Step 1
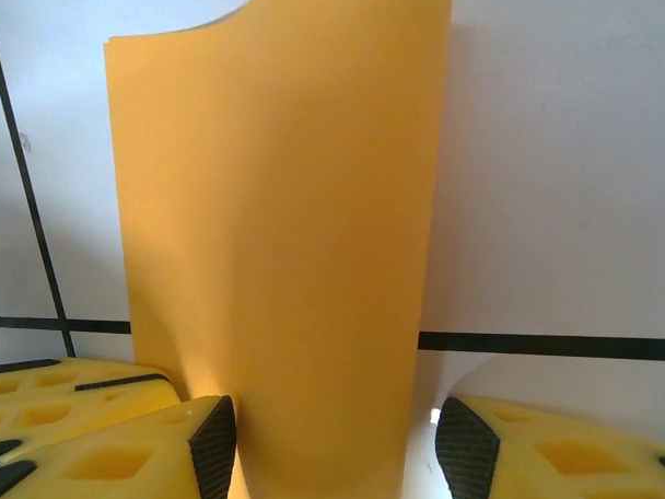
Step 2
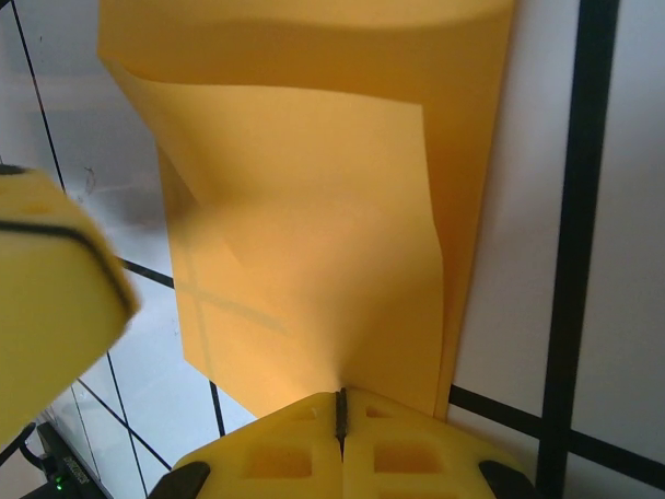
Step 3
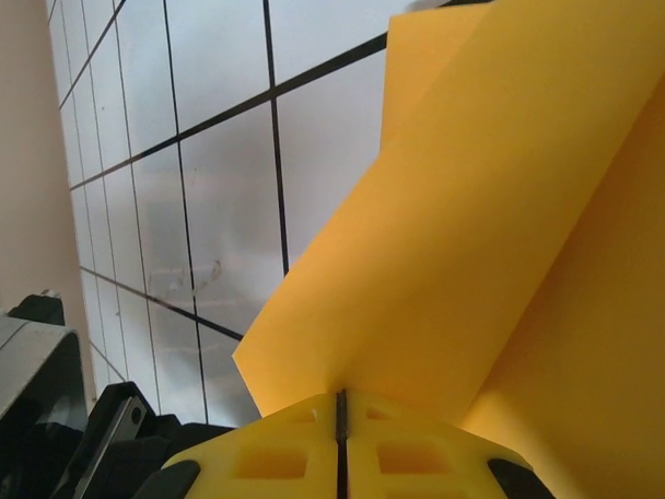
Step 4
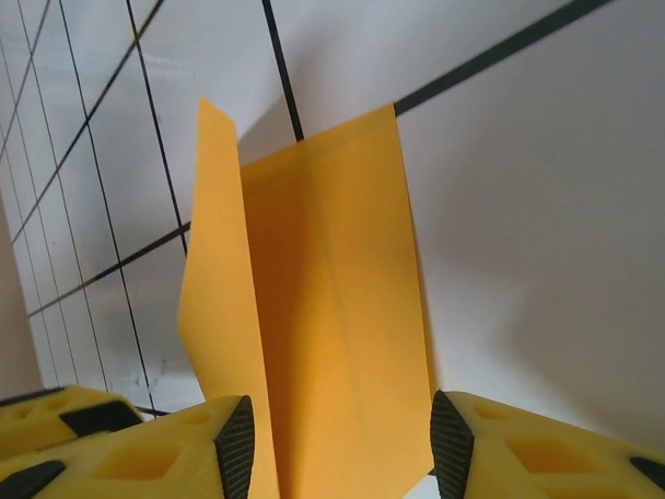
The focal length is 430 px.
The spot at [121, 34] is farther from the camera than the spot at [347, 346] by 0.092 m.
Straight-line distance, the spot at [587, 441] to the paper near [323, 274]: 0.091 m.
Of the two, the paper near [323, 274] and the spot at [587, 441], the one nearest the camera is the spot at [587, 441].
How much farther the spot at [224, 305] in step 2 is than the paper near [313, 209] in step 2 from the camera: 0.040 m.
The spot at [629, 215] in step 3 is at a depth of 0.073 m.
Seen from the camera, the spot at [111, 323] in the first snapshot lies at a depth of 0.127 m.
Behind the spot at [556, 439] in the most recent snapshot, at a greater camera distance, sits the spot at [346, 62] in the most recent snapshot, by 0.056 m.
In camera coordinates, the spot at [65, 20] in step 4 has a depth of 0.293 m.
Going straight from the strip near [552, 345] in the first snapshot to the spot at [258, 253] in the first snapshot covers 0.062 m.
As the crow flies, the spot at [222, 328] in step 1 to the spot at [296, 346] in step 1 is 0.022 m.
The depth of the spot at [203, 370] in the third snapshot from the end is 0.140 m.
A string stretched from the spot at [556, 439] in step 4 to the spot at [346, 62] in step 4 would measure 0.107 m.
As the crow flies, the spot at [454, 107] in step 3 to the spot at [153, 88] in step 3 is 0.233 m.
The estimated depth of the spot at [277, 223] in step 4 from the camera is 0.158 m.
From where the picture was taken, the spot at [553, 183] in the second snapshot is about 0.055 m away.
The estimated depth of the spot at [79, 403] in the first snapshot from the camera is 0.100 m.
